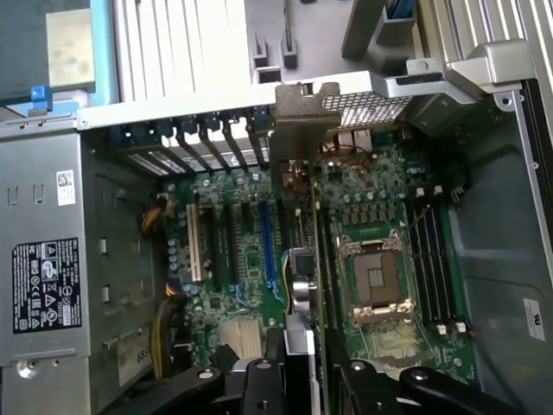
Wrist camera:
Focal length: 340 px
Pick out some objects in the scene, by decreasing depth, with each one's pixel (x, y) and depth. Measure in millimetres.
- gray plastic panel: [319, 28]; 431 mm
- blue plastic frame: [105, 92]; 397 mm
- green motherboard: [228, 233]; 386 mm
- metal computer case: [494, 100]; 245 mm

